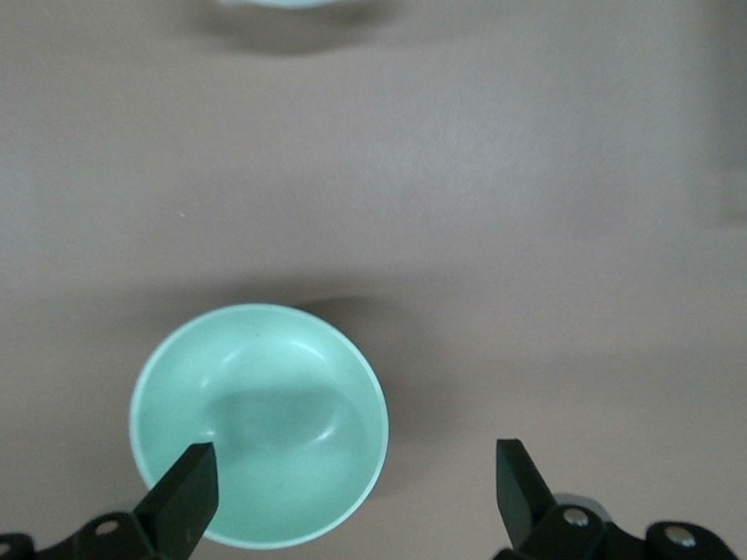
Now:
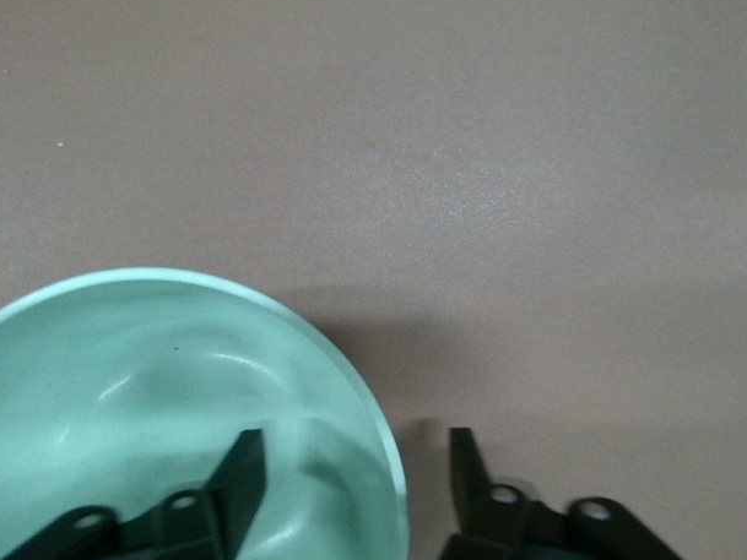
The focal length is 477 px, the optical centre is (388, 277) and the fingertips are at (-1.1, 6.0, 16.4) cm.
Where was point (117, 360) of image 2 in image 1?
[228, 343]
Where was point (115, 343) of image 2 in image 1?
[229, 334]
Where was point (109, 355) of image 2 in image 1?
[225, 341]
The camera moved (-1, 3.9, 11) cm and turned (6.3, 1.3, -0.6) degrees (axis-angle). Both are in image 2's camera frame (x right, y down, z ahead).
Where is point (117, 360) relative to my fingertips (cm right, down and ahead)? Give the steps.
Match in image 1: (228, 343)
Lens distortion: small
Corrected for the turn = (228, 343) rotated by (-6.3, -1.3, 0.6) degrees = (211, 396)
Disparity in x = 211 - 117 = 94 px
Pixels from centre = 211 - 388 = -177 px
Depth = (focal length * move right - pixels from centre * move ahead) / disparity = (477 * (-1) - (-177) * 11) / 94 = (-477 - (-1947)) / 94 = 1470 / 94 = 15.6 cm
Right of the camera ≈ -9.0 cm
Down from the camera ≈ 2.8 cm
Offset = (right, down, depth) - fingertips = (-9.0, 2.8, 15.6) - (-1.1, 6.0, 16.4) = (-7.9, -3.2, -0.8) cm
Between the fingers? no
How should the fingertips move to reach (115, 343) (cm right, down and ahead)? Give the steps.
Match in image 1: (229, 334)
Lens distortion: small
Corrected for the turn = (229, 334) rotated by (-6.3, -1.3, 0.6) degrees = (213, 387)
Disparity in x = 213 - 115 = 98 px
Pixels from centre = 213 - 388 = -175 px
Depth = (focal length * move right - pixels from centre * move ahead) / disparity = (477 * (-1) - (-175) * 11) / 98 = (-477 - (-1925)) / 98 = 1448 / 98 = 14.8 cm
Right of the camera = (x - centre x) * depth / focal length = (115 - 388) * 14.8 / 477 = -8.5 cm
Down from the camera = (y - centre y) * depth / focal length = (343 - 277) * 14.8 / 477 = 2.0 cm
Offset = (right, down, depth) - fingertips = (-8.5, 2.0, 14.8) - (-1.1, 6.0, 16.4) = (-7.4, -4.0, -1.6) cm
Between the fingers? no
